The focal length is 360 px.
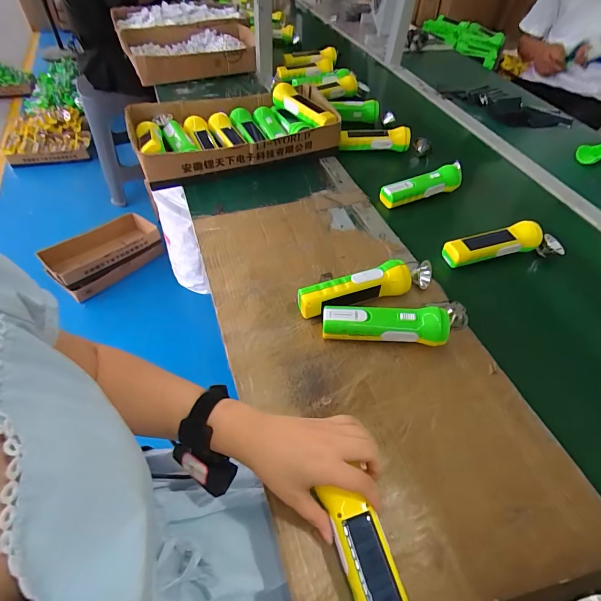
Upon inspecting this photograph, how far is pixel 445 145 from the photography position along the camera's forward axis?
3.737 ft

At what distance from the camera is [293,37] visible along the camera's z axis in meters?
1.237

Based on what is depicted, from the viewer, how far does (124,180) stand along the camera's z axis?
165.4 centimetres

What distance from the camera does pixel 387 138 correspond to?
0.800 meters

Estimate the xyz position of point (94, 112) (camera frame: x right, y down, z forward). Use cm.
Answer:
(-86.6, -79.4, 150.1)

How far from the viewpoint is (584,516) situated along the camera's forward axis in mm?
369

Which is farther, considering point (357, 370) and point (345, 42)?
point (345, 42)

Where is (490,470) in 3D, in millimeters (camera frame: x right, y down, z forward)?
(212, 190, 398)

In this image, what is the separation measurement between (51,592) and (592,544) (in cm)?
45.6

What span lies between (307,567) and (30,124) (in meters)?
2.492

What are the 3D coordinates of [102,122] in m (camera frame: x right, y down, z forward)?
(-0.836, -0.752, 1.504)

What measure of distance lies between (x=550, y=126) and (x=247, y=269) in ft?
3.127

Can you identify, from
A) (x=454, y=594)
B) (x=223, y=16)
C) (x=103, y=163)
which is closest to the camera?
(x=454, y=594)

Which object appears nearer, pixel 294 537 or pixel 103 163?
pixel 294 537

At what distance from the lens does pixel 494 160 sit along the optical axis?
1096 millimetres

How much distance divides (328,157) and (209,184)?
0.874 feet

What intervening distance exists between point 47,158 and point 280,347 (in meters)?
2.040

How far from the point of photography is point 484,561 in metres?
0.346

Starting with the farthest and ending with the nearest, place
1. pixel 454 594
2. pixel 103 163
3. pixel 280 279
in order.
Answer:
pixel 103 163, pixel 280 279, pixel 454 594

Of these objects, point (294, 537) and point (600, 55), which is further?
point (600, 55)

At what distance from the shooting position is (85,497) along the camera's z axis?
20.1 cm

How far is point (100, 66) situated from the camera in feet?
4.447

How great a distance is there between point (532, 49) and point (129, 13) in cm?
143.0
